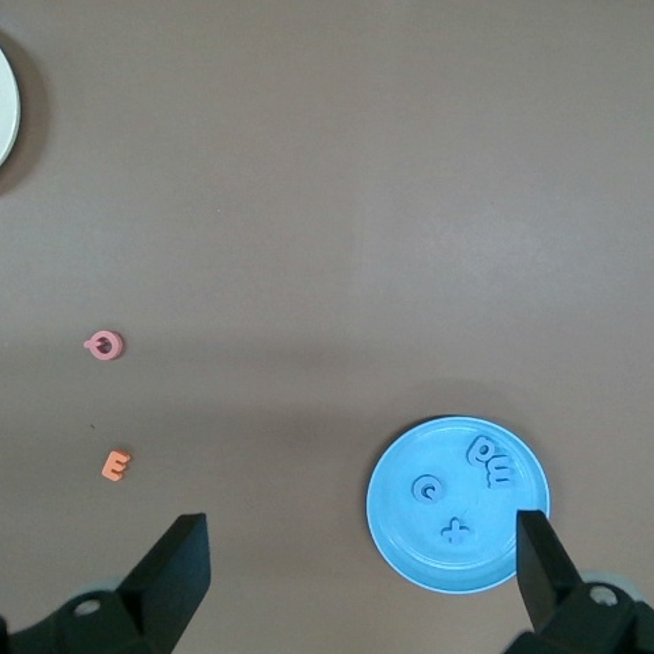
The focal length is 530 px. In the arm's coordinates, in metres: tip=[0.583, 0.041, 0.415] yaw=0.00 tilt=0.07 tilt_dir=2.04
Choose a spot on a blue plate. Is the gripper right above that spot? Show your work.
Blue plate: at (453, 483)
Going straight down, the gripper lands at: (395, 363)
Gap right in the image ≈ 0.062 m
Gap up in the image ≈ -0.134 m
Image right, in the arm's axes = (cos(yaw), sin(yaw)) = (cos(0.00), sin(0.00)) = (1.000, 0.000)
Image up, in the arm's axes = (-sin(yaw), cos(yaw)) = (0.000, 1.000)
Move = gap right × image right + gap up × image up = 0.062 × (1.000, 0.000) + (-0.134) × (0.000, 1.000) = (0.062, -0.134) m
New position = tip + move = (0.583, 0.041) + (0.062, -0.134) = (0.645, -0.093) m
Distance to move = √(0.062² + (-0.134)²) = 0.148 m
Lined up (within 0.02 m)? 0.148 ≥ 0.02, so no
